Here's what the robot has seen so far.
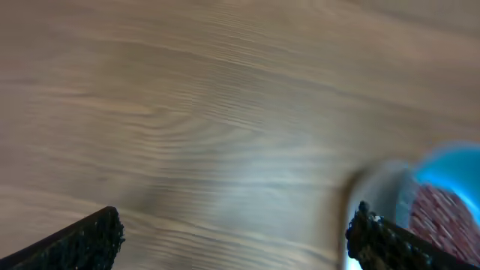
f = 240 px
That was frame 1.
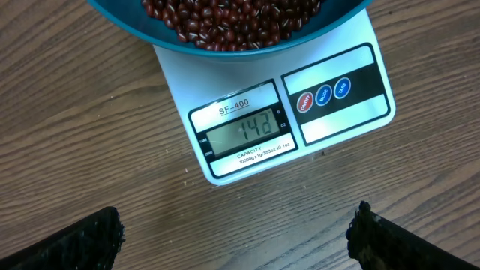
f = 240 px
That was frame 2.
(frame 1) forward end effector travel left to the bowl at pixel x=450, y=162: 138 mm
